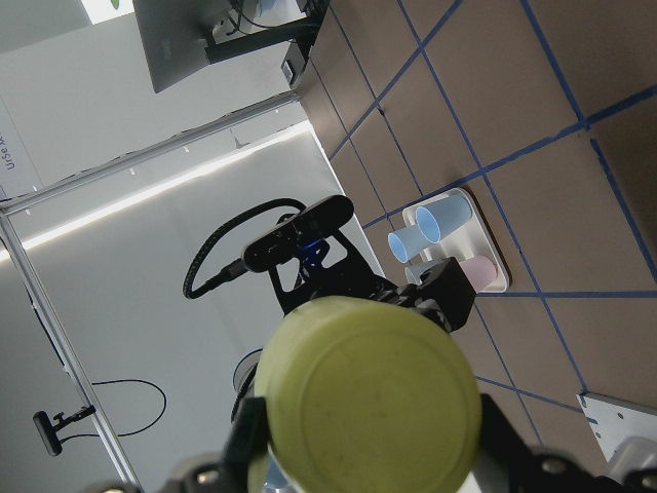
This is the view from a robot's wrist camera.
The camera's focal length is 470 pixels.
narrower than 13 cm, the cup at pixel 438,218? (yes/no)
yes
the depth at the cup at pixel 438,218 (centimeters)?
88.1 cm, roughly.
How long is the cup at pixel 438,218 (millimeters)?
About 104 mm, I think.
